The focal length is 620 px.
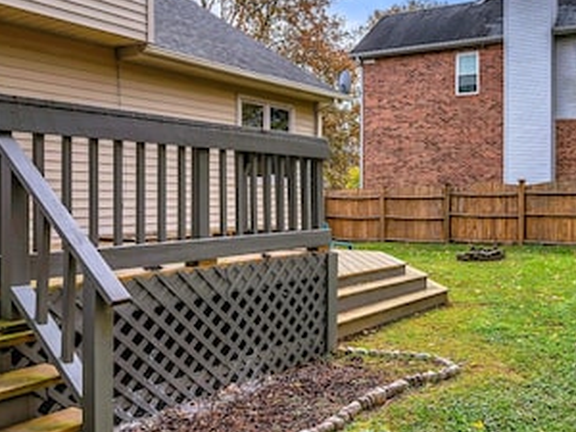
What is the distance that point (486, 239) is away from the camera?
1489cm

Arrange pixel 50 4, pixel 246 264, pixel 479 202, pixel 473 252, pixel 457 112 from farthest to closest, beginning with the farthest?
pixel 457 112, pixel 479 202, pixel 473 252, pixel 50 4, pixel 246 264

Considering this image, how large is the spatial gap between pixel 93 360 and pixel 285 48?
21246mm

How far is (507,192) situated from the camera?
1448 centimetres

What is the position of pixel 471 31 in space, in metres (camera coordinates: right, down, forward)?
(5.70, -5.75, 18.45)

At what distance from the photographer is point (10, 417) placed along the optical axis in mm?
3085

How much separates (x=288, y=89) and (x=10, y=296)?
8.64 m

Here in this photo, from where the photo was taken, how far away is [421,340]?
595 centimetres

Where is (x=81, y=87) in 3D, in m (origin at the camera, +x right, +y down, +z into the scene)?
(-2.63, -1.71, 8.82)

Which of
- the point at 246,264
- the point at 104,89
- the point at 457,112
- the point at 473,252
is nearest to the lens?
the point at 246,264

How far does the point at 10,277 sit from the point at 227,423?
1.50 metres

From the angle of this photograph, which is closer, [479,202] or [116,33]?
[116,33]

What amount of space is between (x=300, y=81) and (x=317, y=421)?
28.7 ft

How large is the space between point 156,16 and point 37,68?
9.37 feet

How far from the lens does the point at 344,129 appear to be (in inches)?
1057

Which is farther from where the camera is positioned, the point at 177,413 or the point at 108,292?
the point at 177,413

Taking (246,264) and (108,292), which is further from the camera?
(246,264)

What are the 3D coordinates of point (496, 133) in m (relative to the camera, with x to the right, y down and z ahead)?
(6.27, -2.49, 17.82)

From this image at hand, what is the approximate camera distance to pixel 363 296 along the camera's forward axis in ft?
21.8

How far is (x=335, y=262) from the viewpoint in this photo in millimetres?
5626

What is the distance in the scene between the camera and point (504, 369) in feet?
16.1

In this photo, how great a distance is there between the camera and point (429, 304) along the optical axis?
737cm

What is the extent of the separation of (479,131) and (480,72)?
1.83m
